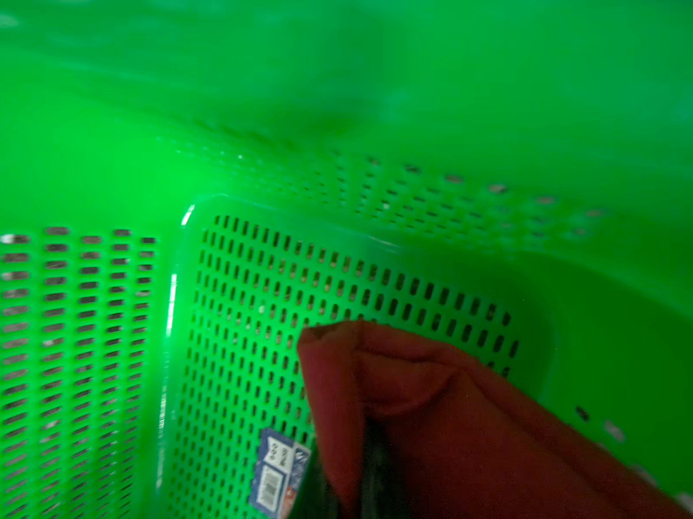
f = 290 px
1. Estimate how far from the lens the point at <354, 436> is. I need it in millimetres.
72 millimetres
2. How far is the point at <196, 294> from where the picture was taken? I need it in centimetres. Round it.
18 centimetres
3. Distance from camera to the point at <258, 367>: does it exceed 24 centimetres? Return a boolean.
false
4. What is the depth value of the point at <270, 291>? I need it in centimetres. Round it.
17 centimetres
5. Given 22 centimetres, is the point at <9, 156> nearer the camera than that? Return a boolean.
true
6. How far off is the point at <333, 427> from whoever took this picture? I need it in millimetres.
72 millimetres
